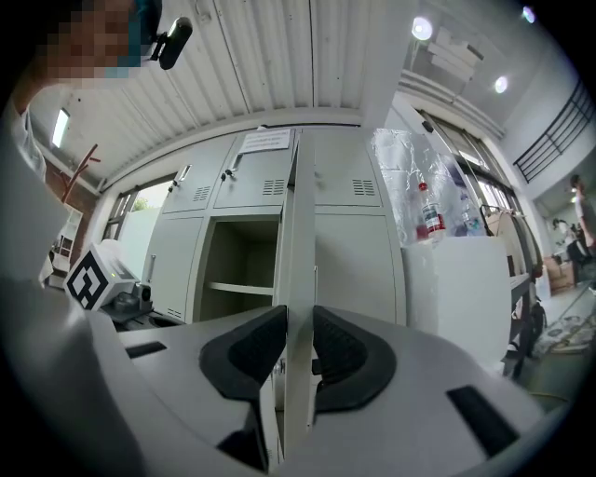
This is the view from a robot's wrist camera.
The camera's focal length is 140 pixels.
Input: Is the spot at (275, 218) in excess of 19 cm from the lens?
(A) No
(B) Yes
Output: B
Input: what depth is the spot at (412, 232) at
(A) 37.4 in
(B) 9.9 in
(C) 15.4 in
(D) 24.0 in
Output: C
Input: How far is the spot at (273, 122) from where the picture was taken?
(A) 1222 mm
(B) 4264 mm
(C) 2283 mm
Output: A
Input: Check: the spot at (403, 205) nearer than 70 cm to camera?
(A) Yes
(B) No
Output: A
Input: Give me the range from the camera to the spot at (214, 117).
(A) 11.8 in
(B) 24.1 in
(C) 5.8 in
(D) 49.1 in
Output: D
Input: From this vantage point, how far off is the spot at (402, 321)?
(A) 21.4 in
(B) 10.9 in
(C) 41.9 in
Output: B
